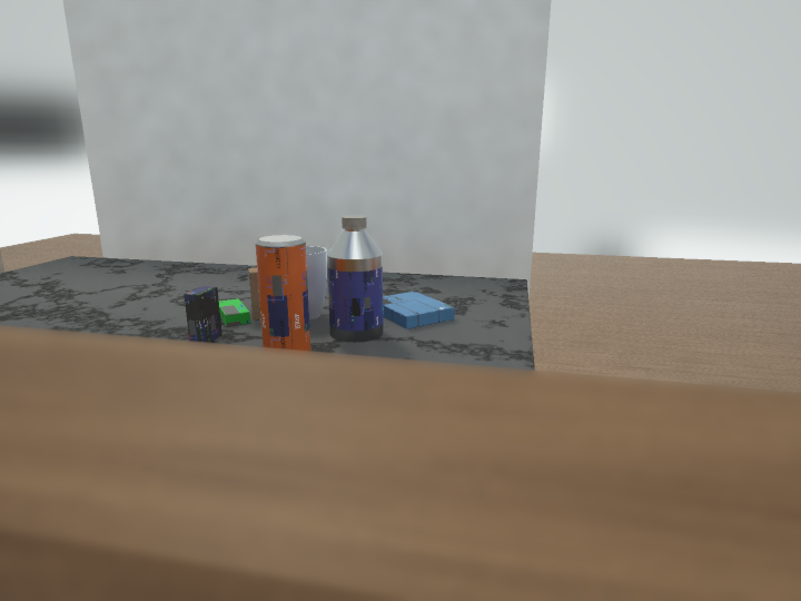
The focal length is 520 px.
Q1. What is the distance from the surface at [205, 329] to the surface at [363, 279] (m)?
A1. 0.198 m

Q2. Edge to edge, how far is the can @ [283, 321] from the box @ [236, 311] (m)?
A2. 0.103 m

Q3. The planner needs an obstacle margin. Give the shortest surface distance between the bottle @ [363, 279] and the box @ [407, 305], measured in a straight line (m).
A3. 0.028 m

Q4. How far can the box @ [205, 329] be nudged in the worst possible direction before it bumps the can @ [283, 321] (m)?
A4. 0.081 m

